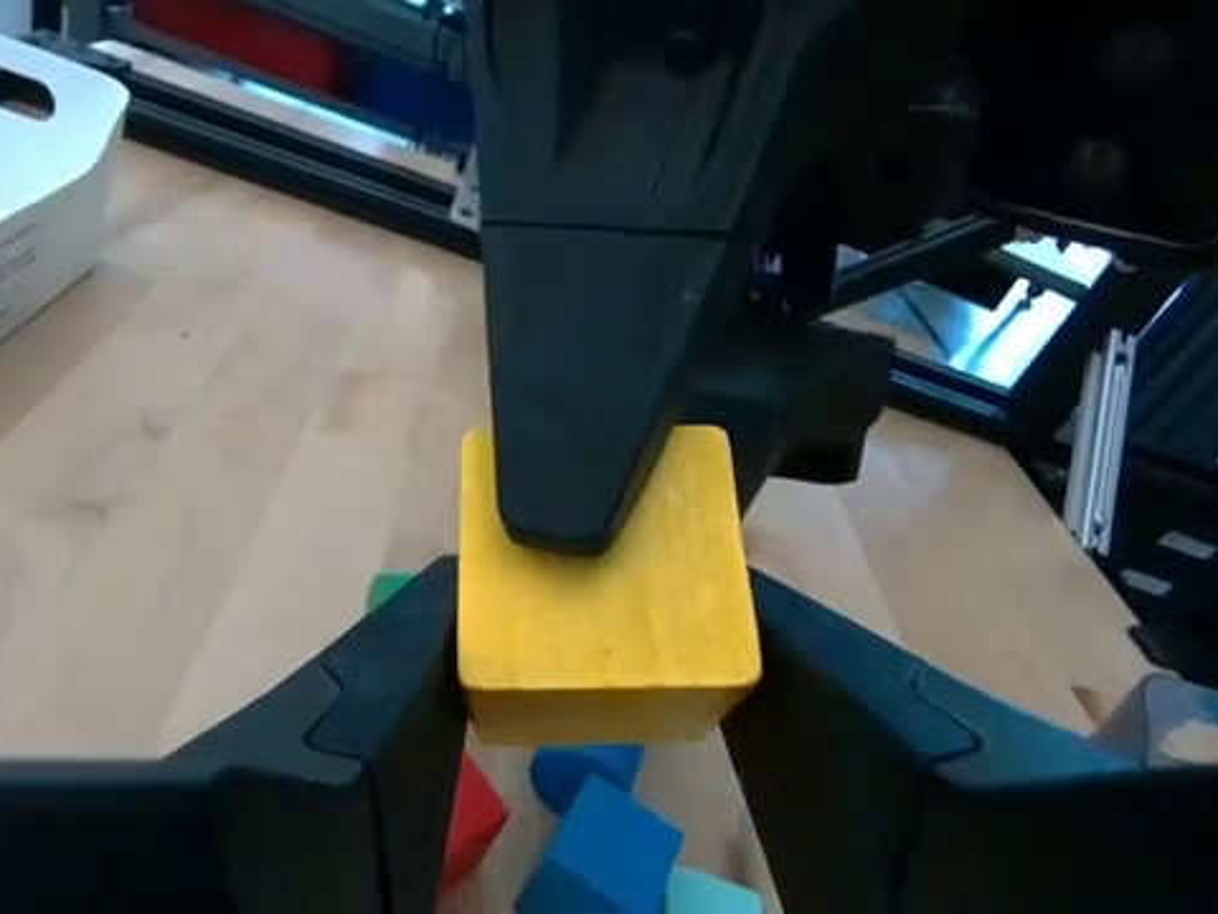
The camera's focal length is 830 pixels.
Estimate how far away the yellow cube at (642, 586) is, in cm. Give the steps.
Physical span ≈ 2.9 cm
Opposite edges: (456, 589), (748, 585)
Span in the image = √((748 − 456)² + (589 − 585)²) = 292 px
Depth = focal length × physical span ÷ span in the image = 830 × 2.9 ÷ 292 = 8.2 cm
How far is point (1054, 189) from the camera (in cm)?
13.9
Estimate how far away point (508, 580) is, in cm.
8.4
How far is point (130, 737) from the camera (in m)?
0.220
